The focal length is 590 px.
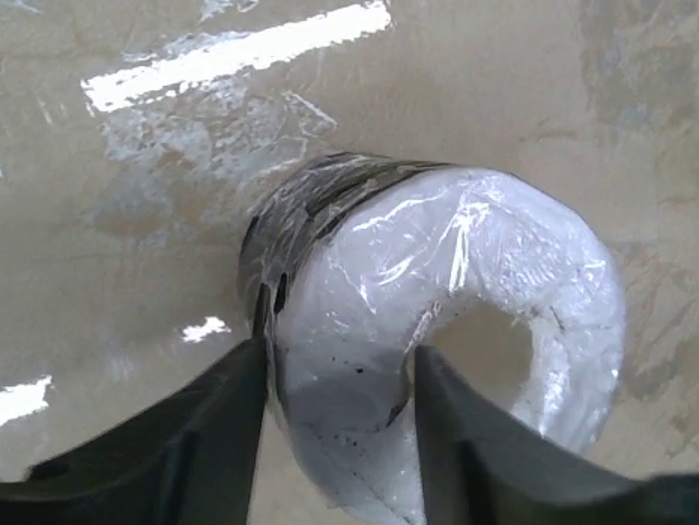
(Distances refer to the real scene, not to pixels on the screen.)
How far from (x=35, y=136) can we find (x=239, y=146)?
6.9 cm

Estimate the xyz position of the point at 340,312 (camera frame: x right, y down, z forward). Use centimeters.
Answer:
(-0.2, 1.1, 13.7)

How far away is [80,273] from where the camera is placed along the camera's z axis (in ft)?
0.696

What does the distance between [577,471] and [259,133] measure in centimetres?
18.4

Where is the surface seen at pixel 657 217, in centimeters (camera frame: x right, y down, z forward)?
(16.4, -2.4, 30.4)

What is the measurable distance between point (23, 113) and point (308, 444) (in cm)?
14.7

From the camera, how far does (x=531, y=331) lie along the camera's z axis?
149mm

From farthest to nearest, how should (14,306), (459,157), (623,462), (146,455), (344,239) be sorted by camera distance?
1. (623,462)
2. (459,157)
3. (14,306)
4. (344,239)
5. (146,455)

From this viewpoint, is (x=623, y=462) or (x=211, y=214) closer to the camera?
(x=211, y=214)

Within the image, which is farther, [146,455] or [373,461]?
[373,461]

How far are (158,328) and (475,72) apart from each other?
169mm

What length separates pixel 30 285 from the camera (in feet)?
0.680

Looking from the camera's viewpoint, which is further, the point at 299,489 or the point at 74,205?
the point at 299,489

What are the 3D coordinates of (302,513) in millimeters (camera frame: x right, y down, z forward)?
(-20, 111, 260)

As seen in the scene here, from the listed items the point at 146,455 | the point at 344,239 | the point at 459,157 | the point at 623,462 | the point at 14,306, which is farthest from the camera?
the point at 623,462

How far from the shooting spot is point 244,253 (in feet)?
0.740

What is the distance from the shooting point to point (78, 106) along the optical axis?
0.667 feet

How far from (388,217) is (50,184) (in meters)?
0.132

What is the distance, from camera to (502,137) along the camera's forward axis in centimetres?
26.3

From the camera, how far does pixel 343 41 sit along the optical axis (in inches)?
9.08

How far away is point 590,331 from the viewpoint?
0.153 metres

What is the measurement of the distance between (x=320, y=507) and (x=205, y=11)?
0.210 m

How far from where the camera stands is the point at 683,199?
0.308m
